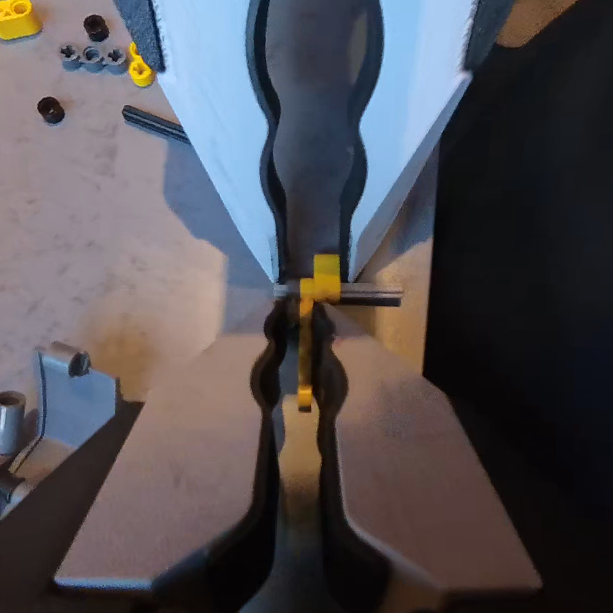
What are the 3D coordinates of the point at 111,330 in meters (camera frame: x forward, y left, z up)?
(0.153, 0.061, -0.008)

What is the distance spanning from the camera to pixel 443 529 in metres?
0.069

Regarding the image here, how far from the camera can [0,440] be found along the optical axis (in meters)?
0.130

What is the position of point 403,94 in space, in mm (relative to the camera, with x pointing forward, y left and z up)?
(114, -21, 45)

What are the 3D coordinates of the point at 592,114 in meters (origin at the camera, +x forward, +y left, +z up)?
(0.154, -0.084, 0.055)

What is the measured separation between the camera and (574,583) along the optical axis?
61 mm

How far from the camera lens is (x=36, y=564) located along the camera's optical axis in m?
0.063

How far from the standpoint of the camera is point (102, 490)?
2.92 inches

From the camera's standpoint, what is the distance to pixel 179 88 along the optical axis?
115mm

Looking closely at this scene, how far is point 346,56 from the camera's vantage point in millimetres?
183

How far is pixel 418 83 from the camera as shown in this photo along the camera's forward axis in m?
0.113

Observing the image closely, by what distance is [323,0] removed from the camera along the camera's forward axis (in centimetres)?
18.9
